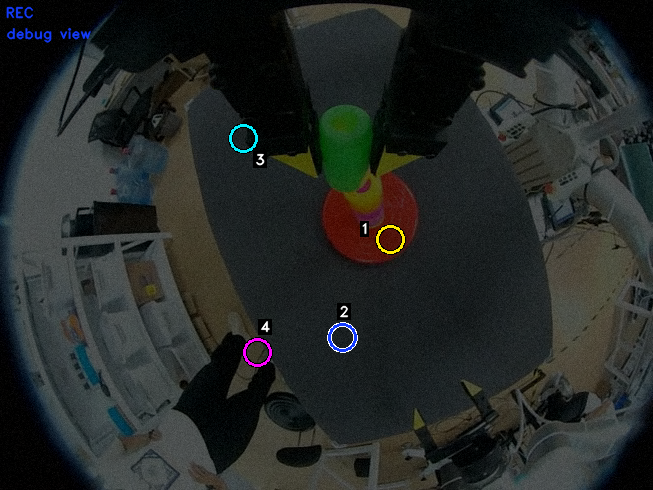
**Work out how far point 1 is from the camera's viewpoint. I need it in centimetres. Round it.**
Roughly 36 cm.

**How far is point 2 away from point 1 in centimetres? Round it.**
Roughly 22 cm.

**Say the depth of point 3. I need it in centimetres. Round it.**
Roughly 42 cm.

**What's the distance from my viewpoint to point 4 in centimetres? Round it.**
Roughly 129 cm.

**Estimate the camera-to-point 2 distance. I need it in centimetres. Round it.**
Roughly 42 cm.

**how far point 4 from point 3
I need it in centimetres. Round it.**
Roughly 133 cm.

